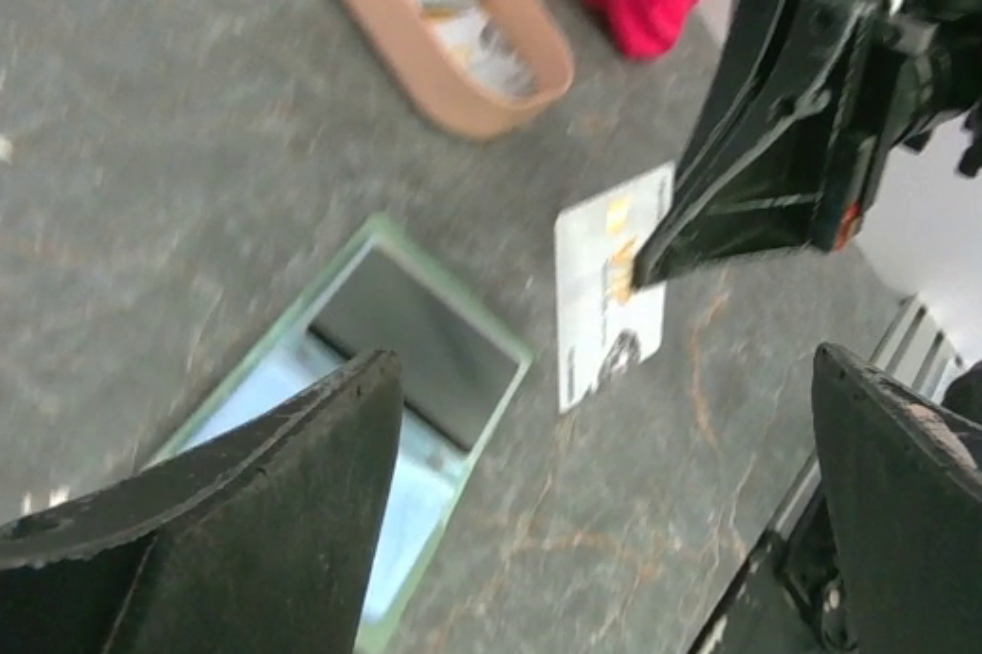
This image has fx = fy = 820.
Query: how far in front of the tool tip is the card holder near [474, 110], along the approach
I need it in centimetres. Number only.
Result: 25.4
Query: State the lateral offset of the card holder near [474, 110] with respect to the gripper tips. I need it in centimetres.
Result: 6.9 left
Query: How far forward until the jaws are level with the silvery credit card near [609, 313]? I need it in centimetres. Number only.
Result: 9.4
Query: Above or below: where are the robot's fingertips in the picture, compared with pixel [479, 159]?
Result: below
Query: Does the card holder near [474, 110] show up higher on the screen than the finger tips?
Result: yes
